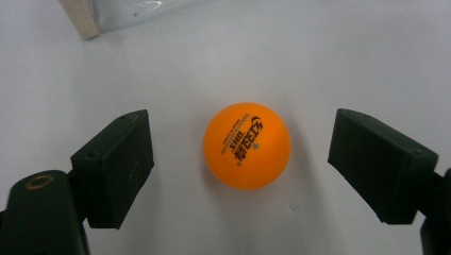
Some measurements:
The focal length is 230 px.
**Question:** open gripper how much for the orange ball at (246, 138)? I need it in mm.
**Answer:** 36 mm

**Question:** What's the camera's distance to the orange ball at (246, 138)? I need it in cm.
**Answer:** 9.0 cm

